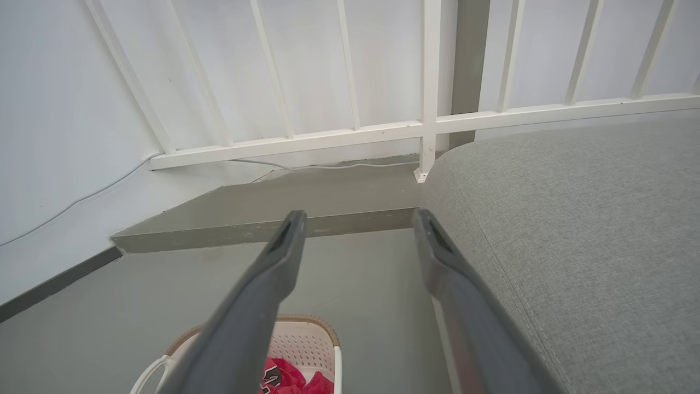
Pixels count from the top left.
From the lens, the spot at (214, 369) is about 55 millimetres away.
As far as I can tell, the spot at (242, 264) is 745 millimetres from the camera.
The 3D distance between the spot at (242, 264) and the basket at pixel (307, 341) comes to 372 millimetres.
